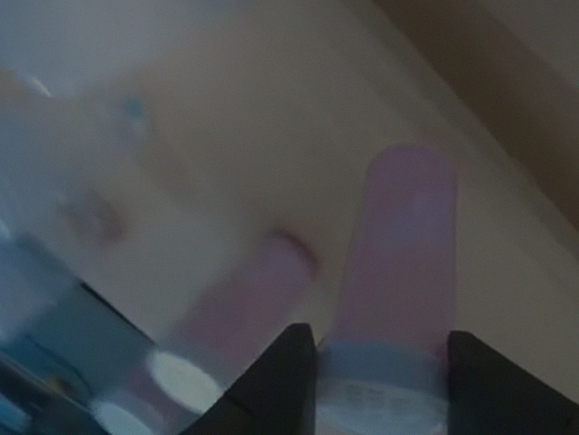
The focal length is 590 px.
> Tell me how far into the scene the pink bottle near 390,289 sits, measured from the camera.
10.3 cm
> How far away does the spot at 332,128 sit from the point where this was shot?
17.1 cm
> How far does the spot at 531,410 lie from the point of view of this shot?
6.8 cm
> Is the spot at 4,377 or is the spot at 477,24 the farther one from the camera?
the spot at 4,377
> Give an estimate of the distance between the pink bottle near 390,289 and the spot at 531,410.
3.9 cm
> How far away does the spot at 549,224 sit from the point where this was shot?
15.7 cm
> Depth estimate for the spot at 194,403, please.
16.8 cm
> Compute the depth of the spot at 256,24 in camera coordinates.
16.3 cm
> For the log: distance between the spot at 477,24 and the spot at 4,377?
336.1 cm
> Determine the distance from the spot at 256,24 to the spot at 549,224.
9.7 cm
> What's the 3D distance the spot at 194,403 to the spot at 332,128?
8.9 cm
